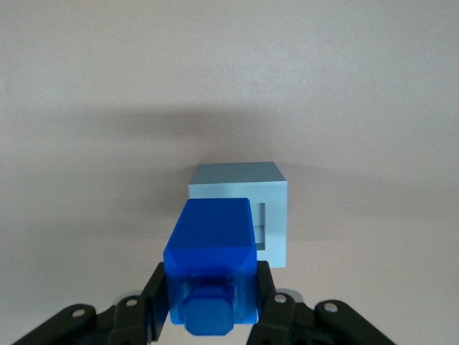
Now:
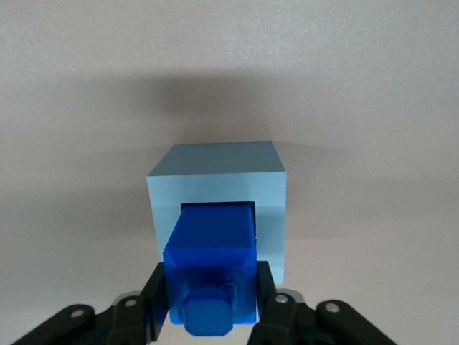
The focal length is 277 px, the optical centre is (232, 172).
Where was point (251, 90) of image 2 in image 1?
[260, 120]
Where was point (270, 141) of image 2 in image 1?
[273, 162]
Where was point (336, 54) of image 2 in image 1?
[328, 95]
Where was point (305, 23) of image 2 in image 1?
[305, 71]
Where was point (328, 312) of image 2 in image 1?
on the gripper
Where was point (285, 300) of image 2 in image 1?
on the gripper
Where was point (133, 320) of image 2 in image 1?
on the gripper
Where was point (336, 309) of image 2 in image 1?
on the gripper
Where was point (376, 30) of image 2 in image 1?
[359, 79]
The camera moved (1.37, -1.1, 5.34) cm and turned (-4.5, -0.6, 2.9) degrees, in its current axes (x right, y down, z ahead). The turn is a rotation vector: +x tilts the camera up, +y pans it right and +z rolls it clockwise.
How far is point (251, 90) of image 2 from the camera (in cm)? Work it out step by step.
In image 1: (260, 120)
Lens distortion: small
With the camera's turn undone = (260, 120) rotated by (4.5, 0.6, -2.9) degrees = (260, 96)
Parallax in x = 260 - 251 = 9 px, too small to triangulate
Depth by eye ~ 23.5 cm
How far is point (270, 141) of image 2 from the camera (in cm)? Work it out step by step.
In image 1: (273, 162)
Lens distortion: small
With the camera's turn undone = (273, 162) rotated by (4.5, 0.6, -2.9) degrees = (275, 138)
Parallax in x = 275 - 270 = 5 px, too small to triangulate
Depth by eye ~ 24.2 cm
